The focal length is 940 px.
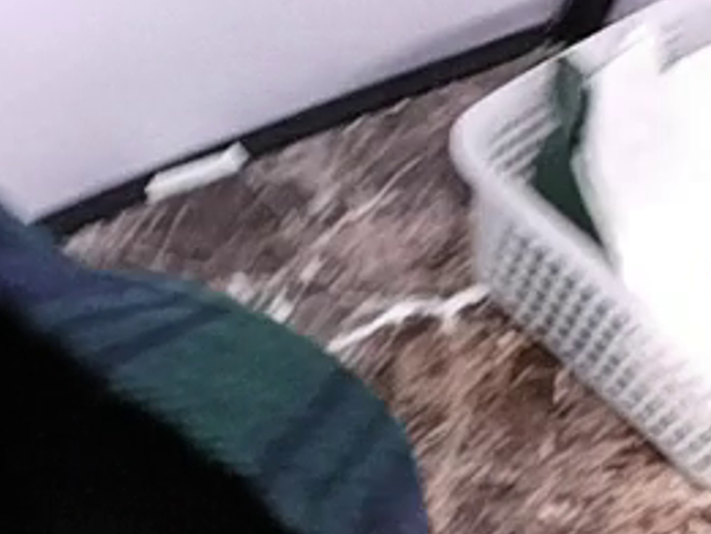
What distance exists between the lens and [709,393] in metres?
0.430

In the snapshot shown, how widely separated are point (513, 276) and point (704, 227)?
13.4 cm

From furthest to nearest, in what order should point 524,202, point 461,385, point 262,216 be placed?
1. point 262,216
2. point 461,385
3. point 524,202

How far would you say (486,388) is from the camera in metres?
0.508

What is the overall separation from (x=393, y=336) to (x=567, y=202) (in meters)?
0.121

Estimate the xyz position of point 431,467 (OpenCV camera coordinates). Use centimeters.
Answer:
(3.9, 10.1, 46.6)

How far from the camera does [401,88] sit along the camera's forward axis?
658 mm

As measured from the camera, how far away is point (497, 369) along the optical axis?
519 mm

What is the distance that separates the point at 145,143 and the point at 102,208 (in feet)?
0.151

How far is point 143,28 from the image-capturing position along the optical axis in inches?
18.42

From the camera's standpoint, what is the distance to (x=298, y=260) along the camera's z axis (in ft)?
1.753

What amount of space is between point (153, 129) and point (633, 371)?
0.301 m

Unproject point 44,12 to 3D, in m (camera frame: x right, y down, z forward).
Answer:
(-0.147, -0.121, 0.415)

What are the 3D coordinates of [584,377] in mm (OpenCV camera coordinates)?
(129, 62, 512)

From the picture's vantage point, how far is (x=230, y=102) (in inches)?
22.20

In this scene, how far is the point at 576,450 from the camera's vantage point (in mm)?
494

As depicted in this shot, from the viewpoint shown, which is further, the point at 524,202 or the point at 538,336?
the point at 538,336

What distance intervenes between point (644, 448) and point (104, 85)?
359mm

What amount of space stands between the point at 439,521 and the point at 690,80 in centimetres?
35.5

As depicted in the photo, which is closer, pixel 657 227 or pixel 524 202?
pixel 524 202

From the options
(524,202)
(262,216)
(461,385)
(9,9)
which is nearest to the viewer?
(9,9)

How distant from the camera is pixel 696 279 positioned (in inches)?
20.29

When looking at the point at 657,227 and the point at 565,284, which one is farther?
the point at 657,227
